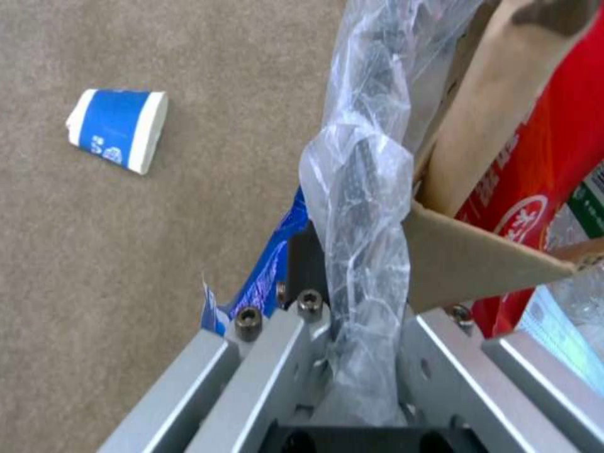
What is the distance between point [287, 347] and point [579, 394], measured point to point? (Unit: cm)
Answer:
The real-world distance between point [287, 347] and point [579, 394] is approximately 6.6 centimetres.
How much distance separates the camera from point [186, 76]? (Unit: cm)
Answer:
The z-distance from the camera to point [186, 76] is 51.4 centimetres.
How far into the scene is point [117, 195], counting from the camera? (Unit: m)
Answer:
Looking through the camera, point [117, 195] is about 0.430 metres away.
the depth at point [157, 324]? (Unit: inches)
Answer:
The distance from the camera to point [157, 324] is 15.1 inches.
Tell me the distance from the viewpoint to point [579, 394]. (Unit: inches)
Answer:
The depth of point [579, 394] is 2.6 inches.
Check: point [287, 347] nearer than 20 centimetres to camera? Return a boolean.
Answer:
True
